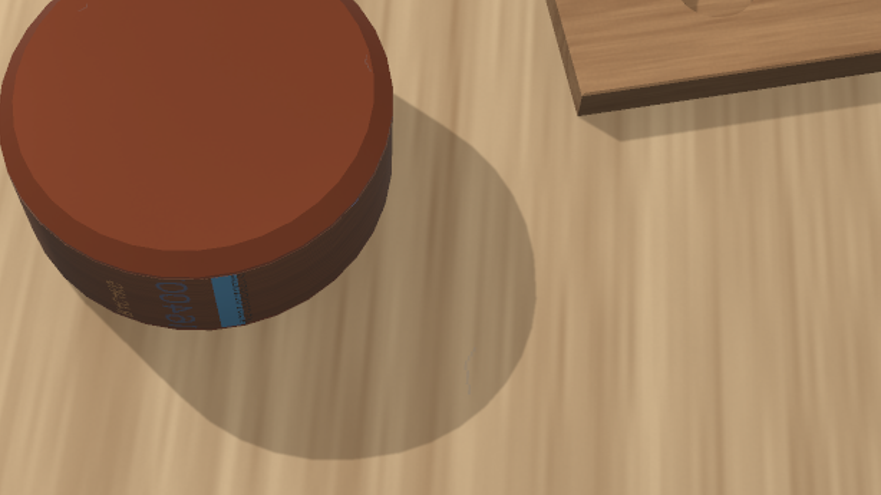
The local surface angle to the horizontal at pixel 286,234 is 45°.
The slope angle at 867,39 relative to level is 0°.
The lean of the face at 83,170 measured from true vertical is 90°.
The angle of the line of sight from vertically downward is 26°.
